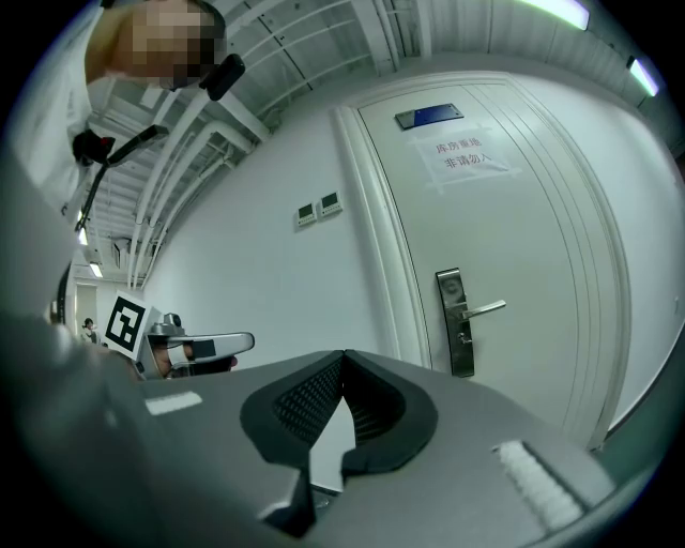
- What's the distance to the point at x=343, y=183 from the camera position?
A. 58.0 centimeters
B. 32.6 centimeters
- A
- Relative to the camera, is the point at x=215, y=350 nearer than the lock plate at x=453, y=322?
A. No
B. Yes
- B
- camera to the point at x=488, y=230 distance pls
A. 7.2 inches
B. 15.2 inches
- B
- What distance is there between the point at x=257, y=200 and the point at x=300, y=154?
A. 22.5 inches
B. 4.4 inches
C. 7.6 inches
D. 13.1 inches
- D
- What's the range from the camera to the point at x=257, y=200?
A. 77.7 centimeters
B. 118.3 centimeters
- A
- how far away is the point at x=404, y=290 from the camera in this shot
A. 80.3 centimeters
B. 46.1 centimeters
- B
